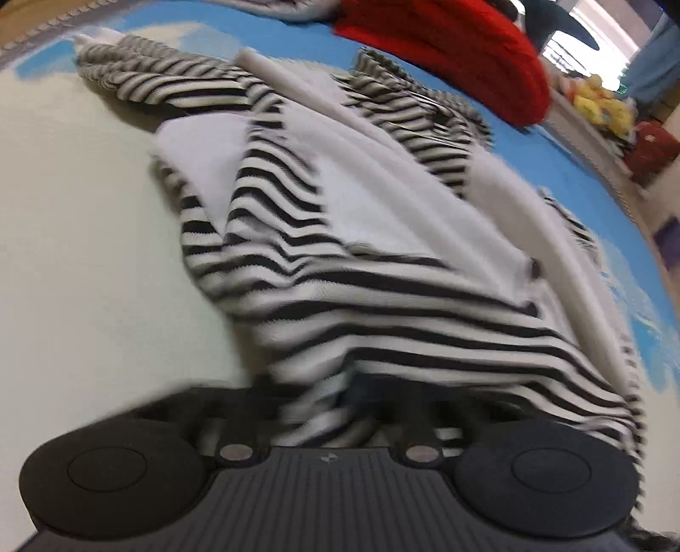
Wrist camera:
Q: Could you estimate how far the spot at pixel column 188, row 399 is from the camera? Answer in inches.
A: It's roughly 3.1 inches from the lens.
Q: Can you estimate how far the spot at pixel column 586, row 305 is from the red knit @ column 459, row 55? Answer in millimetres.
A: Looks like 570 millimetres.
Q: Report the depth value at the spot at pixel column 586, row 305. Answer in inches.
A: Looks like 8.0 inches.
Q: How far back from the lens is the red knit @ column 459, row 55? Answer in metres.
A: Close to 0.485 metres.
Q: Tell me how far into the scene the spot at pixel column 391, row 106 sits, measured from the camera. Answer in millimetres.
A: Somewhere near 301 millimetres.
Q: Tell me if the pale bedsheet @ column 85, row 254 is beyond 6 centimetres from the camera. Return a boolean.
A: True
